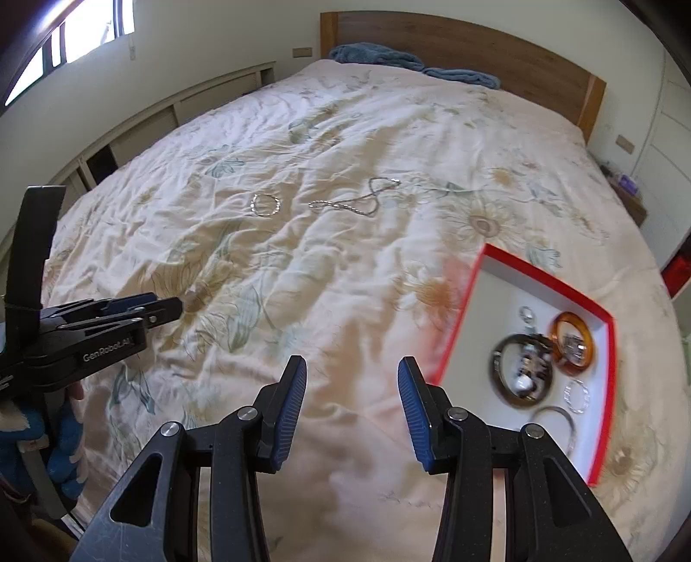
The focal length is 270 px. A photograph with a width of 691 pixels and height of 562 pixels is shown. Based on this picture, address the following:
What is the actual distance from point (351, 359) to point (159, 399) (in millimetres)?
193

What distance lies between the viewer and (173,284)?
26.1cm

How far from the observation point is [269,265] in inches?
11.64

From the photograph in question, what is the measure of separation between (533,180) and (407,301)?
45.8 cm

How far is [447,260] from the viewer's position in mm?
288

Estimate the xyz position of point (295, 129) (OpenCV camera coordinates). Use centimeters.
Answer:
(-12.8, -36.9, 50.6)

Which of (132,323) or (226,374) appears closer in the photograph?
(132,323)

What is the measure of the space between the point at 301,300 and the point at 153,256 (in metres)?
0.220

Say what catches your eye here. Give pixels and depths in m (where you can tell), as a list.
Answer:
- bracelet (264, 204)
- necklace (356, 202)
- white floor (501, 298): 0.262 m
- amber bangle (571, 343)
- wooden headboard (467, 48)

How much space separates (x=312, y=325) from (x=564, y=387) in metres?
0.275

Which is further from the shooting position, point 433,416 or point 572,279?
point 572,279

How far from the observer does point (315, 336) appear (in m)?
0.242

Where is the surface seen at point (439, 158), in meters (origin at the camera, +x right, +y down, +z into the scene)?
(0.169, -0.265, 0.452)

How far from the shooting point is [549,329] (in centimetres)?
23.9

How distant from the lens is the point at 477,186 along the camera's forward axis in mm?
395

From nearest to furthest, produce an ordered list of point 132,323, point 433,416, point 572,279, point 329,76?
1. point 433,416
2. point 132,323
3. point 572,279
4. point 329,76

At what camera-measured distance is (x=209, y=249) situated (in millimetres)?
296

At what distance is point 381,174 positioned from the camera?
0.405 meters
